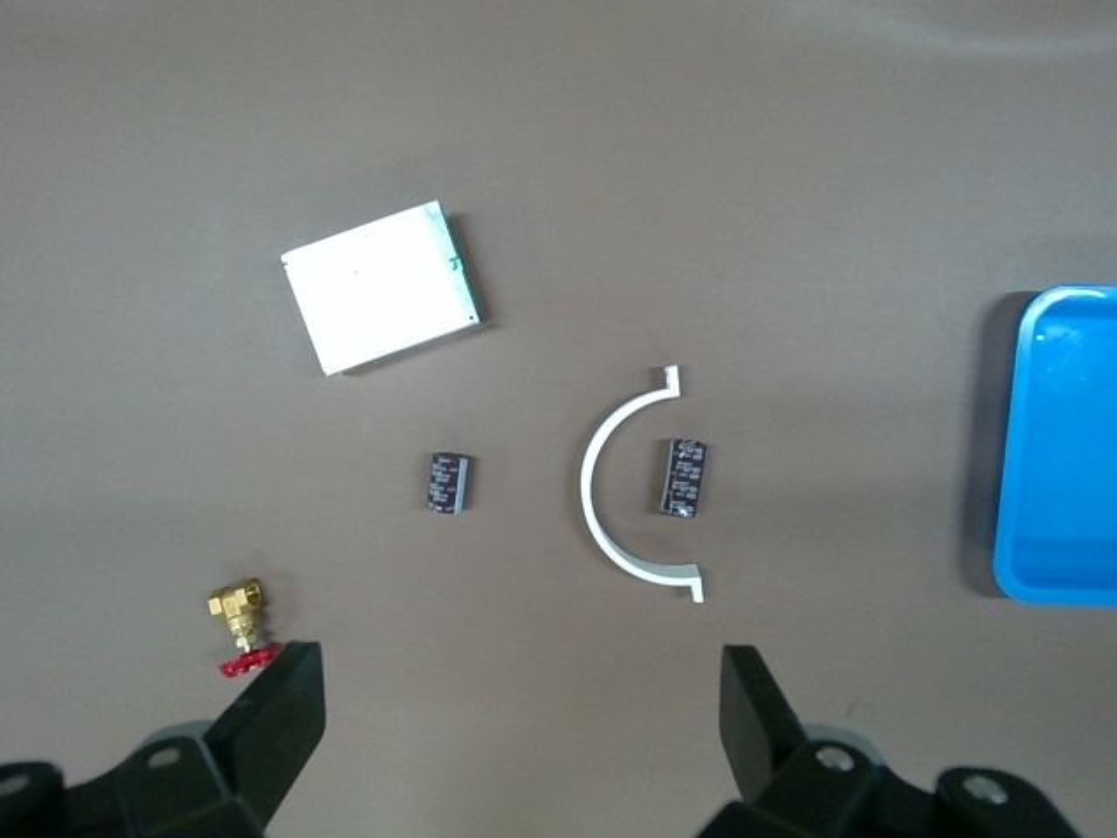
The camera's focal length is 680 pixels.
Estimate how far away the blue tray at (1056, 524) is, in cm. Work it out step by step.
Real size ≈ 26.0 cm
Edge pixels: (1055, 288), (1055, 603)
Apparent size = 603 - 288 = 315 px
Distance = focal length · real size / apparent size = 680 · 26.0 / 315 = 56.1 cm
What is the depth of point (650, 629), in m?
0.59
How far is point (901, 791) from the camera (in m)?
0.10
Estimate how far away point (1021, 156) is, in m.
0.55
